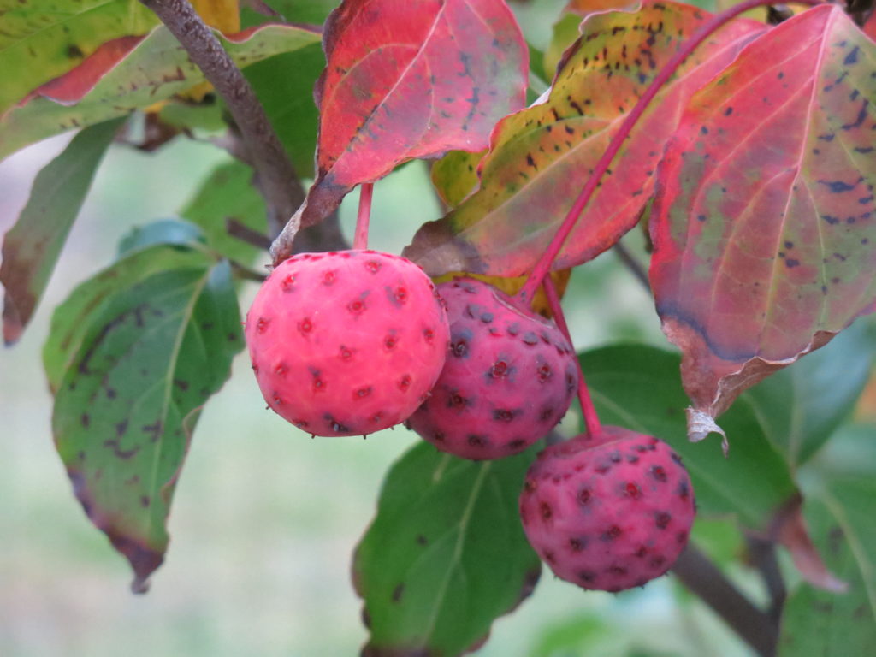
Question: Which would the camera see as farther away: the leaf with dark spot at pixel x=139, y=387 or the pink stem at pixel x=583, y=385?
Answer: leaf with dark spot

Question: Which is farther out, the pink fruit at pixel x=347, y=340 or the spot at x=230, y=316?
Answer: spot at x=230, y=316

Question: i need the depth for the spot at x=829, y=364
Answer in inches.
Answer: 10.8

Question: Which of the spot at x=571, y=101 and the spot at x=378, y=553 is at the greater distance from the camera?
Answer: spot at x=378, y=553

